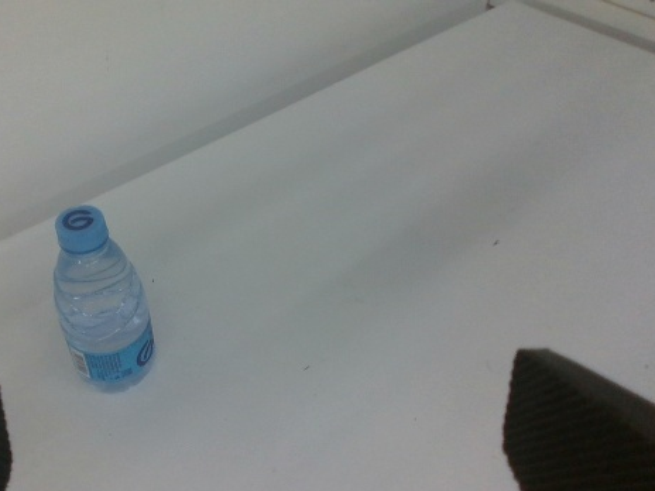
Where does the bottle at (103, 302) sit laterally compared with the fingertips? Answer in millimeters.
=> 88 millimeters left
